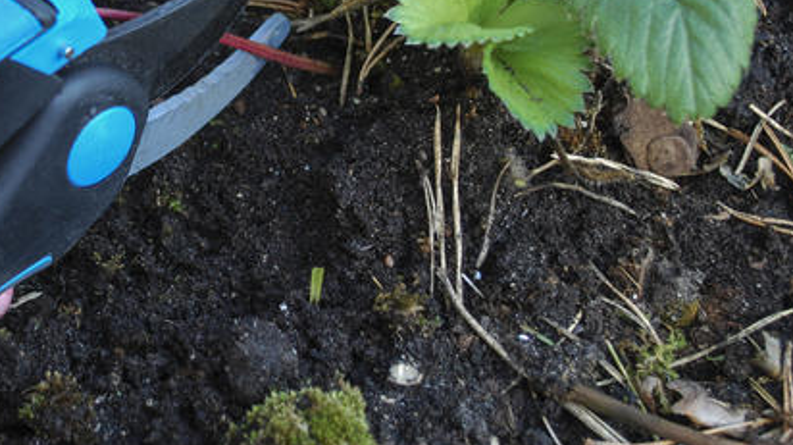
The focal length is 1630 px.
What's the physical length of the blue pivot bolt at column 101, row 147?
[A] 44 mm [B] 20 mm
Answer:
B
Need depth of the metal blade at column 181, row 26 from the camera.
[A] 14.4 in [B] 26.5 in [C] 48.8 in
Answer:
A
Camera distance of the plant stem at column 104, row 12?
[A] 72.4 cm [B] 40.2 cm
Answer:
B
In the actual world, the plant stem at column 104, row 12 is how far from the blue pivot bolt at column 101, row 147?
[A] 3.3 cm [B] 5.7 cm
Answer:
B
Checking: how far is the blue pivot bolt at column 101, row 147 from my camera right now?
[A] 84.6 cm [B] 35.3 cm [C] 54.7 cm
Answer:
B
